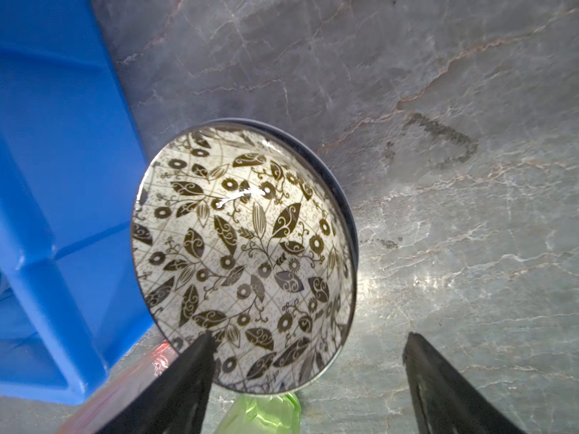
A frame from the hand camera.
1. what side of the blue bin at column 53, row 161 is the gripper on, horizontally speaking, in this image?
Right.
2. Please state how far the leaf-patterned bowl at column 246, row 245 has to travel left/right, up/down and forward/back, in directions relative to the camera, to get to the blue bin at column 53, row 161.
Left: 3.6 in, up: 1.8 in and back: 1.3 in.
